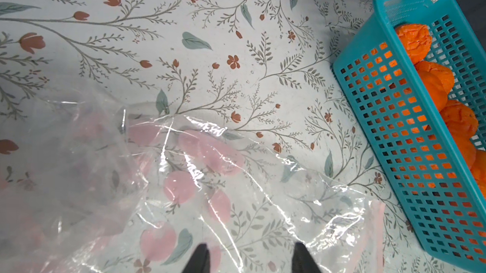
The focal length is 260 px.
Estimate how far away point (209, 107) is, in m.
0.251
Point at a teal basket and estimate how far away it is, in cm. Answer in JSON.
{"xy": [432, 183], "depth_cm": 29.3}
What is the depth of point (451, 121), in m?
0.373
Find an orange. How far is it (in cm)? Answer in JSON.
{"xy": [414, 36], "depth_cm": 40.7}
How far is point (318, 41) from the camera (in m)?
0.373
